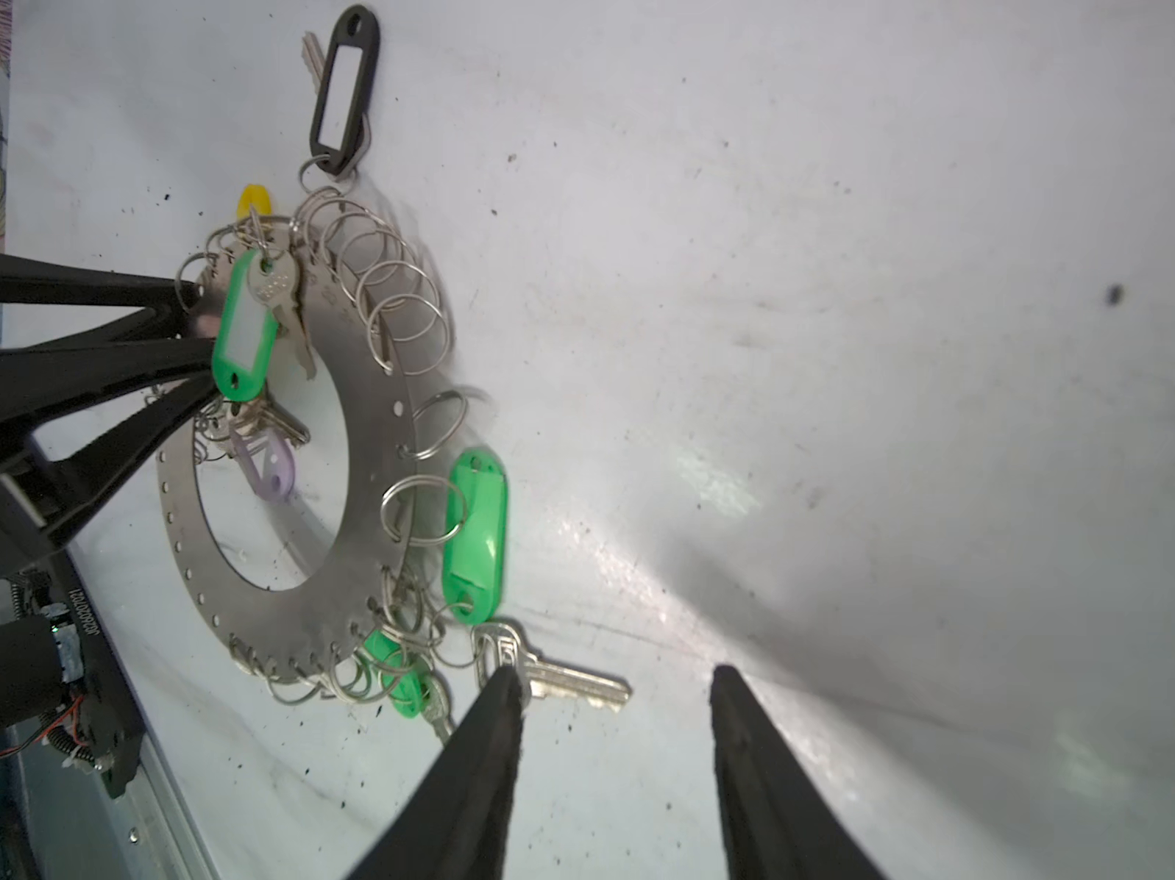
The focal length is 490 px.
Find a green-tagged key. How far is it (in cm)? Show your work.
Position in the image: (475, 549)
Edges: (468, 623), (481, 448)
Span in the image = sqrt((481 - 468)^2 + (623 - 448)^2) = 175 px
Real span: about 4.9 cm
Distance = focal length * real span / span in the image = 490 * 4.9 / 175 = 13.7 cm
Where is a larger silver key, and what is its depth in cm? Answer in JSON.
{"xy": [549, 678], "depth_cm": 13.8}
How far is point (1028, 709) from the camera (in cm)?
8.4
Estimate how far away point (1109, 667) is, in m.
0.078
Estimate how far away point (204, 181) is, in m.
0.221
